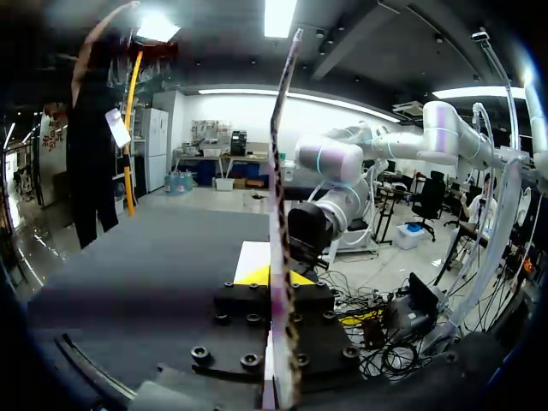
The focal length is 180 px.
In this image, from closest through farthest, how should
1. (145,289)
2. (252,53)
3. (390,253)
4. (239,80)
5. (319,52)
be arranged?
(145,289) < (390,253) < (319,52) < (252,53) < (239,80)

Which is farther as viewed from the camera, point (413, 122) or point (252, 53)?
point (413, 122)

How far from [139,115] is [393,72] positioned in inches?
228.73

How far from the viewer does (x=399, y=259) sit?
5.618 feet

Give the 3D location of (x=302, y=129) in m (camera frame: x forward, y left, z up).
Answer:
(4.639, -0.745, 1.940)

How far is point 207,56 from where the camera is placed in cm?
313.5

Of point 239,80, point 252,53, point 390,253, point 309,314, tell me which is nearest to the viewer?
point 309,314

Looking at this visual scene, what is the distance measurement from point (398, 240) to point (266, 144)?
12.744 feet

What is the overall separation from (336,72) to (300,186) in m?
4.245

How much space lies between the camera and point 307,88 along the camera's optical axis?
156.99 inches

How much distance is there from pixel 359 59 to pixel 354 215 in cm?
422.7

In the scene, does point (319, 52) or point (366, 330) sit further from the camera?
point (319, 52)

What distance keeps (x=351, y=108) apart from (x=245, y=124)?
317.8cm

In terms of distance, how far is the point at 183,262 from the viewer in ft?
1.249

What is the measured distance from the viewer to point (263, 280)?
9.6 centimetres

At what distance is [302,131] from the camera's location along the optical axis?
183.07 inches

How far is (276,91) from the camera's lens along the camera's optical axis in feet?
13.393

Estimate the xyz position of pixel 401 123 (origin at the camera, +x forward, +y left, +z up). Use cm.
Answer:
(468.4, -430.5, 264.0)

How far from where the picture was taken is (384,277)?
1.415 meters

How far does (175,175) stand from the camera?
11.111 ft

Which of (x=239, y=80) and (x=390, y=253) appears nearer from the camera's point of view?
(x=390, y=253)

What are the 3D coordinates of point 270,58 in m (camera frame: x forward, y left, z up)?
(3.384, 0.126, 3.435)

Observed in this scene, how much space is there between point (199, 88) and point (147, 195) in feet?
10.046
